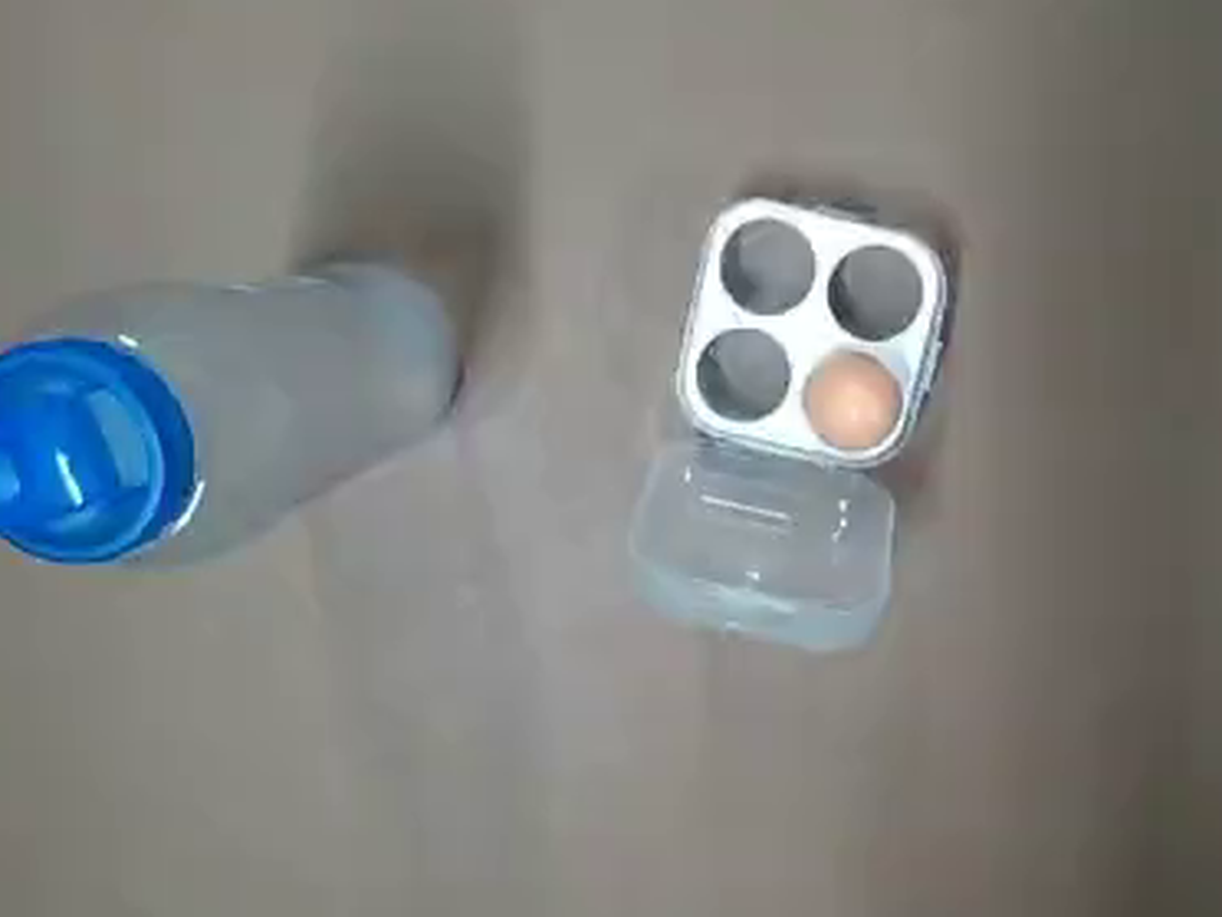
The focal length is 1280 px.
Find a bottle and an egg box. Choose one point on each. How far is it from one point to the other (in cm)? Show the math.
Bottle: at (162, 419), depth ~ 35.8 cm
Egg box: at (806, 287), depth ~ 55.8 cm
Gap across the image ~ 20.4 cm
Depth gap = 55.8 - 35.8 = 20.0 cm
Distance = sqrt(gap across the image**2 + depth gap**2) = sqrt(20.4**2 + 20.0**2) = 28.6 cm
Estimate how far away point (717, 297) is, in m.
0.550
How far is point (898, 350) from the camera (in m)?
0.548
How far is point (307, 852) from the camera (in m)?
0.657
